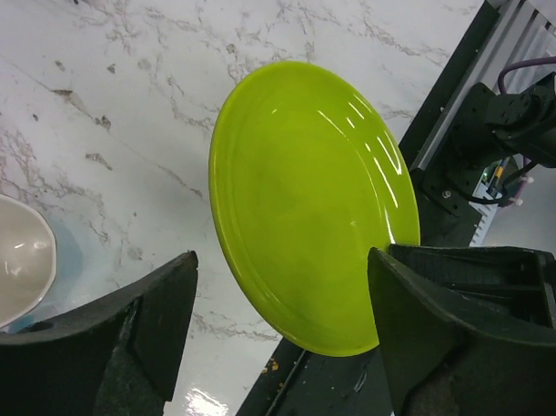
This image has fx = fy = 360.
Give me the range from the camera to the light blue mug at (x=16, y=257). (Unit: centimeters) Looks like 30.9 centimeters.
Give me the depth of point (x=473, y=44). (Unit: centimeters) I'd say 53.1 centimeters.
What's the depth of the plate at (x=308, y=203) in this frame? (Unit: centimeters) About 19.1 centimeters from the camera.
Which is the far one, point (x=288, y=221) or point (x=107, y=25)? I'd go with point (x=107, y=25).
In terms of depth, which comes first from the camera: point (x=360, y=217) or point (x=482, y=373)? Looks like point (x=482, y=373).
